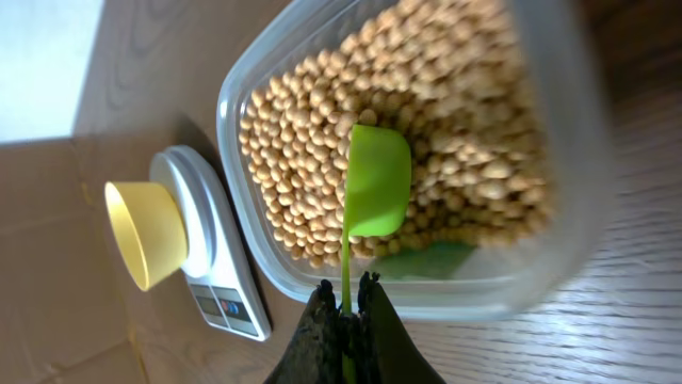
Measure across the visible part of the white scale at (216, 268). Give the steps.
Actual size ~ 21.6 cm
Edges: (173, 147), (241, 335)
Apparent size = sqrt((241 - 173)**2 + (335 - 147)**2) = 200 px
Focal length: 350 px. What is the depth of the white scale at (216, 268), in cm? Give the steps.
Distance from the camera = focal length * actual size / apparent size = 350 * 21.6 / 200 = 37.8 cm
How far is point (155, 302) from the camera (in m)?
0.697
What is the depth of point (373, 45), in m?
0.129
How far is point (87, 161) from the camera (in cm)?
85.0
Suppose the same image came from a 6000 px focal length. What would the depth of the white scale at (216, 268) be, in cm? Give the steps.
Distance from the camera = focal length * actual size / apparent size = 6000 * 21.6 / 200 = 648.0 cm
